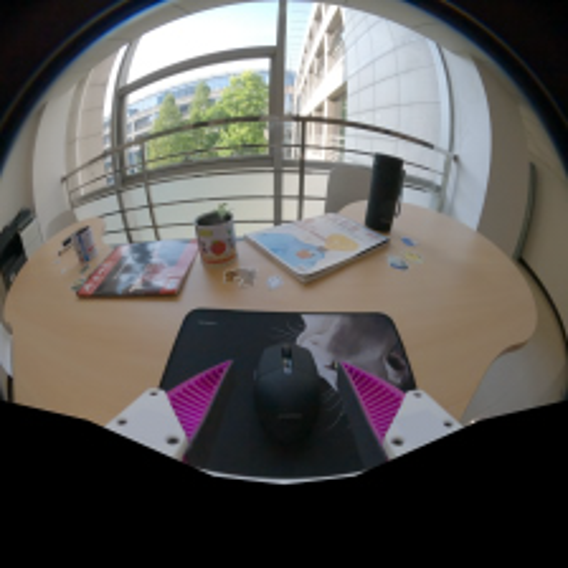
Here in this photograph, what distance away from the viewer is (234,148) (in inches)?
56.74

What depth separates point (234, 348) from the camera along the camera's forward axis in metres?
0.258

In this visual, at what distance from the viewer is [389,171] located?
1.495ft

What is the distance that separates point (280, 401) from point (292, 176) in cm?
167.7

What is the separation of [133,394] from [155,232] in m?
1.958

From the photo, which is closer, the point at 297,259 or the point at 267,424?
the point at 267,424

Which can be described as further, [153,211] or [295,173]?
[153,211]

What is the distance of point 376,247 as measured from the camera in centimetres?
47.4

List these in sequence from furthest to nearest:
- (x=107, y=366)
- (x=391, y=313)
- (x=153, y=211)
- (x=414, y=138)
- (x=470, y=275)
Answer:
(x=153, y=211), (x=414, y=138), (x=470, y=275), (x=391, y=313), (x=107, y=366)

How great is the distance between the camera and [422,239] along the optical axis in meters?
0.536

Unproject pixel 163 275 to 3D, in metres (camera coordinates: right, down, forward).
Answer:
(-0.224, -0.015, 0.368)

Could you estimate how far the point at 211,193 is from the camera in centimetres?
164.2

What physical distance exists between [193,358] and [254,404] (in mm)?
95

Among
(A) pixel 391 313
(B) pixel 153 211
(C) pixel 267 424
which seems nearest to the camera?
(C) pixel 267 424

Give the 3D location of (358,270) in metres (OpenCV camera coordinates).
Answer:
(0.140, -0.025, 0.401)

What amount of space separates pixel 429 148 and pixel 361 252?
1713mm

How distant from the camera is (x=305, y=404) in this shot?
0.169 m

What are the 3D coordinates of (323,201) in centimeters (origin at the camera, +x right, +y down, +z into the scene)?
(30.8, -64.7, 166.1)

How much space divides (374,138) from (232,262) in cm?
163.1

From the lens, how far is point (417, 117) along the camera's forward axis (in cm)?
127.0

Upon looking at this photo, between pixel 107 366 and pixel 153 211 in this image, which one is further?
pixel 153 211

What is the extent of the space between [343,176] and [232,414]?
1.273 metres

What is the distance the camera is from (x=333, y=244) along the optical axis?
45.5 centimetres
